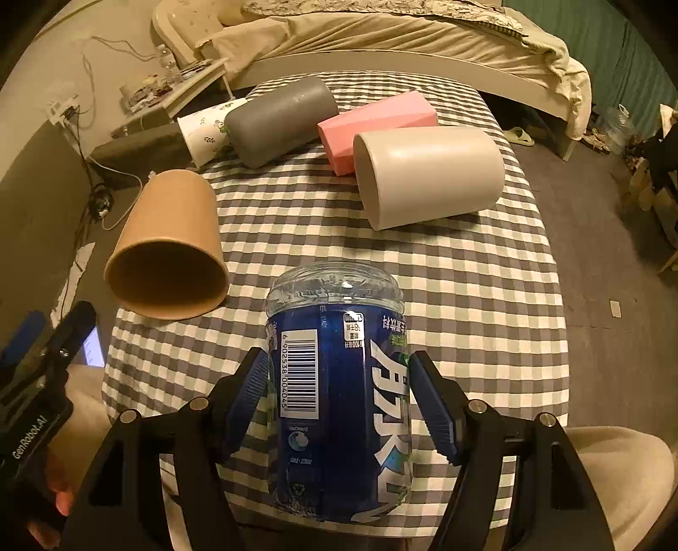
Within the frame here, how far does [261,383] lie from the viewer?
4.13 inches

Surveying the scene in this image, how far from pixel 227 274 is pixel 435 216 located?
0.142 metres

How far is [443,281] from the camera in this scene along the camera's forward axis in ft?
0.555

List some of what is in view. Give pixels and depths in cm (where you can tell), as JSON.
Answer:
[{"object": "bed", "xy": [381, 33]}, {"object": "blue-labelled plastic cup", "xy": [339, 389], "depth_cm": 8.9}]

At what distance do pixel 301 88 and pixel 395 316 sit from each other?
0.735 feet

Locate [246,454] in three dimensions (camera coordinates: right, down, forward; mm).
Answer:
(-57, 107, 132)

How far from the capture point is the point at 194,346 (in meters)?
0.165

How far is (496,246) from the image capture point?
0.576 feet

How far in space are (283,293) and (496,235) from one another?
6.74 inches

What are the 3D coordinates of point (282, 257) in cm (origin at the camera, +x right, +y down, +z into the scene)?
(-4.1, -2.0, 19.0)

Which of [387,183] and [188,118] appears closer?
[387,183]

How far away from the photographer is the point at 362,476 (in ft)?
0.247

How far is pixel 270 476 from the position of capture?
0.277 ft

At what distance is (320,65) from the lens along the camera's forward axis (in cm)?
83.1

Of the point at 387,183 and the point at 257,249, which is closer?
the point at 387,183

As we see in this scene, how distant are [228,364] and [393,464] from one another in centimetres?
12.3

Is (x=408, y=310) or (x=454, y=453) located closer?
(x=454, y=453)

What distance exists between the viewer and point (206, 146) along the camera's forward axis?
0.221 meters
